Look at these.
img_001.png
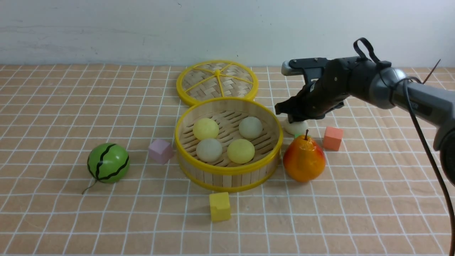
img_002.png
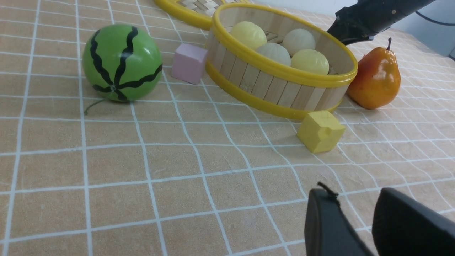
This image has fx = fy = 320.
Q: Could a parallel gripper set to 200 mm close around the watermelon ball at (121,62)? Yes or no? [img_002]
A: yes
